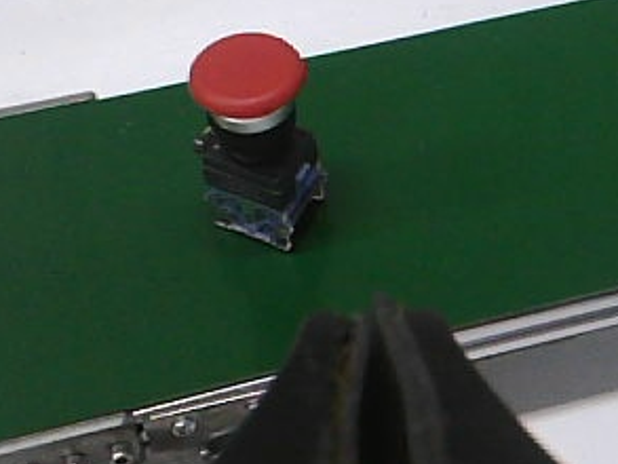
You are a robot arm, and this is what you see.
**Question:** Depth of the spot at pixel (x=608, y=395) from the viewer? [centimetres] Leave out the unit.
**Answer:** 41.5

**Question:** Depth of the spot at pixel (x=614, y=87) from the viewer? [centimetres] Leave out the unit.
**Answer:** 41.9

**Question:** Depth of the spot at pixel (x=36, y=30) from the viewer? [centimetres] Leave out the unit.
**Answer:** 57.1

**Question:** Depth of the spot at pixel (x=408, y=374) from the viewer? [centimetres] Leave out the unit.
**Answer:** 9.5

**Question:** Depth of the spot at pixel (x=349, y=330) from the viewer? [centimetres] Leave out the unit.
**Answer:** 10.7

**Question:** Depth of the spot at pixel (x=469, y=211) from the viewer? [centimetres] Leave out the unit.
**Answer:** 38.6

